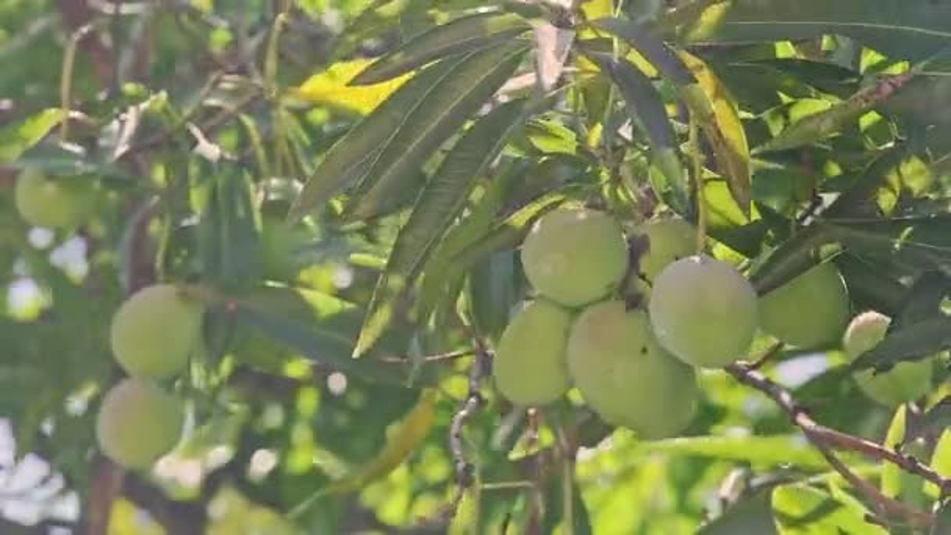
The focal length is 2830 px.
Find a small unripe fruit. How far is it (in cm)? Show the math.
Position in the image: (629, 373)
Edges: (579, 316), (682, 429)
Span in the image = √((682 - 579)² + (429 - 316)²) = 153 px
True span ≈ 8.2 cm
Depth = focal length · true span / span in the image = 2830 · 8.2 / 153 = 151.7 cm
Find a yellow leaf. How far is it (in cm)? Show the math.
Position in the image: (721, 127)
Edges: (684, 50), (748, 215)
Span in the image = √((748 - 684)² + (215 - 50)²) = 177 px
True span ≈ 8.9 cm
Depth = focal length · true span / span in the image = 2830 · 8.9 / 177 = 142.3 cm
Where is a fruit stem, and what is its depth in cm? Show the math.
Position in the image: (698, 186)
Edges: (692, 116), (703, 251)
Span in the image = √((703 - 692)² + (251 - 116)²) = 135 px
True span ≈ 7.1 cm
Depth = focal length · true span / span in the image = 2830 · 7.1 / 135 = 148.8 cm
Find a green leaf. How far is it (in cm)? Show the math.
Position in the image: (438, 213)
Edges: (354, 354), (513, 100)
Span in the image = √((513 - 354)² + (354 - 100)²) = 300 px
True span ≈ 15.4 cm
Depth = focal length · true span / span in the image = 2830 · 15.4 / 300 = 145.3 cm
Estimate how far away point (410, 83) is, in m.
1.440
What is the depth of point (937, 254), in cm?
150.0
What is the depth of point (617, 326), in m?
1.521
